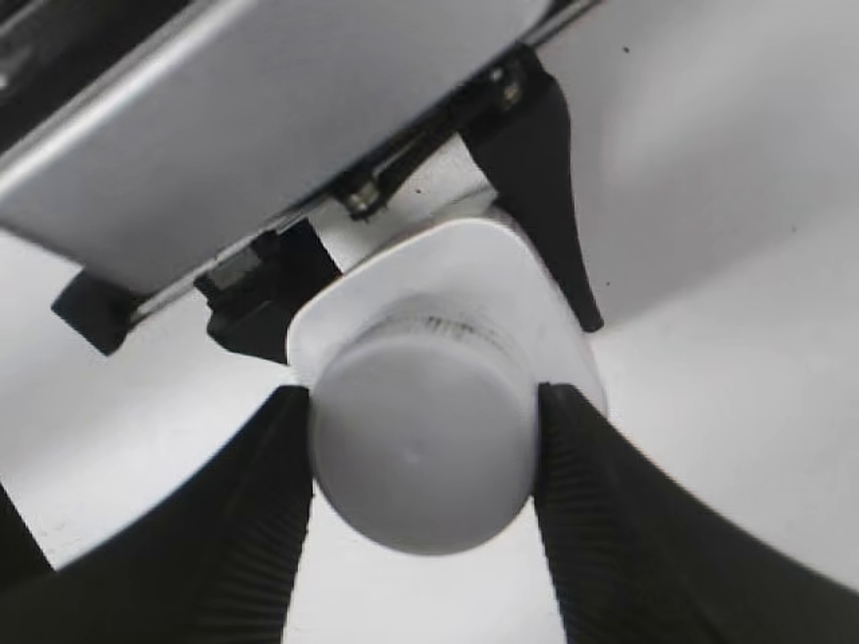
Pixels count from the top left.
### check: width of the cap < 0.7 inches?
No.

